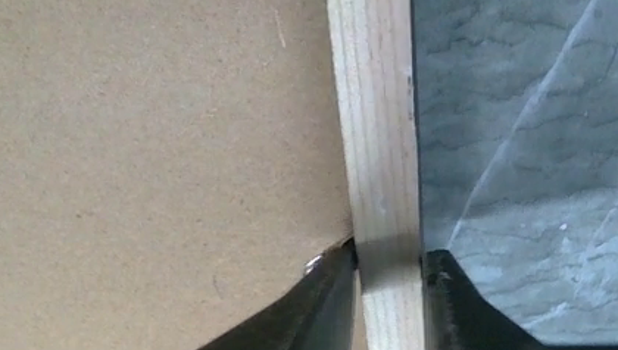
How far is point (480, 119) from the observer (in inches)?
5.61

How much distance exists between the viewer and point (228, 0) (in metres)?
0.134

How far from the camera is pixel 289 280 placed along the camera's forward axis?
17.4 cm

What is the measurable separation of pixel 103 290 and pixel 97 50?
0.237 feet

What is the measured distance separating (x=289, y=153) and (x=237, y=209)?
0.022 m

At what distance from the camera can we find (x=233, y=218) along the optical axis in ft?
0.541

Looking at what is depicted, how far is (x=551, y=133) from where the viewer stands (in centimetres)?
14.1

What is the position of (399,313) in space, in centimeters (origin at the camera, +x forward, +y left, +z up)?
(15.0, -2.2, -3.3)

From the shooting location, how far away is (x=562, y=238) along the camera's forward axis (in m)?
0.157

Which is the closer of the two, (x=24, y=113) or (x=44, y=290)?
(x=24, y=113)

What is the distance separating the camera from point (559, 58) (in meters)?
0.131

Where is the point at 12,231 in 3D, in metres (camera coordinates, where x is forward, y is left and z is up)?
(0.178, 0.075, -0.015)

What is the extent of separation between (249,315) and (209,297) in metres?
0.012

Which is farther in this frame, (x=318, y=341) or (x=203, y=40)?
(x=203, y=40)

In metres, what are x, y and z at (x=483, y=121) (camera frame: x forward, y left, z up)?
(0.143, -0.040, 0.012)

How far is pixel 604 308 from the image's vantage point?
168 millimetres

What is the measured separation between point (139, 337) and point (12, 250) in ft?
0.136

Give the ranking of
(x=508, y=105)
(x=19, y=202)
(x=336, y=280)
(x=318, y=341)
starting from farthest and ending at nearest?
(x=19, y=202), (x=508, y=105), (x=336, y=280), (x=318, y=341)

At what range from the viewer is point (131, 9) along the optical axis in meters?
0.139

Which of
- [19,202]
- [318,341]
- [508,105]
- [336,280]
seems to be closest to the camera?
[318,341]

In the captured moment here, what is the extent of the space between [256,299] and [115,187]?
0.047 m

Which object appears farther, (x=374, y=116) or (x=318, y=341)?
(x=374, y=116)

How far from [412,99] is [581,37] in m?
0.039
